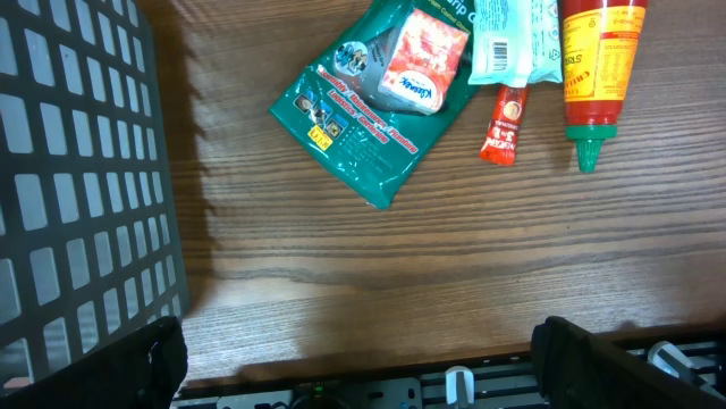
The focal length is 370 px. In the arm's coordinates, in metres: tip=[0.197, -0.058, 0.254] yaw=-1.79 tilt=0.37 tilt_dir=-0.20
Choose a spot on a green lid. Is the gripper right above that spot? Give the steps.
Green lid: at (588, 135)
Spot straight below the gripper: (364, 216)
Offset right in the picture ≈ 0.197 m
Offset up in the picture ≈ 0.079 m
Picture right, in the arm's axes = (cos(yaw), sin(yaw)) = (cos(-1.79), sin(-1.79)) = (-0.217, -0.976)
Picture up, in the arm's axes = (-sin(yaw), cos(yaw)) = (0.976, -0.217)
Move = offset right × picture right + offset up × picture up = 0.197 × (-0.217, -0.976) + 0.079 × (0.976, -0.217) = (0.034, -0.209) m
Target = tip + move = (0.197, -0.058) + (0.034, -0.209) = (0.231, -0.267) m
Distance to move = √(0.034² + (-0.209)²) = 0.212 m
Lined up (within 0.02 m)? 0.212 ≥ 0.02, so no
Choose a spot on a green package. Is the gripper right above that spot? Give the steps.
Green package: at (374, 101)
Spot straight below the gripper: (364, 216)
Offset right in the picture ≈ 0.007 m
Offset up in the picture ≈ 0.106 m
Picture right, in the arm's axes = (cos(yaw), sin(yaw)) = (cos(-1.79), sin(-1.79)) = (-0.217, -0.976)
Picture up, in the arm's axes = (-sin(yaw), cos(yaw)) = (0.976, -0.217)
Move = offset right × picture right + offset up × picture up = 0.007 × (-0.217, -0.976) + 0.106 × (0.976, -0.217) = (0.102, -0.030) m
Target = tip + move = (0.197, -0.058) + (0.102, -0.030) = (0.299, -0.088) m
Distance to move = √(0.102² + (-0.030)²) = 0.106 m
Lined up (within 0.02 m)? 0.106 ≥ 0.02, so no
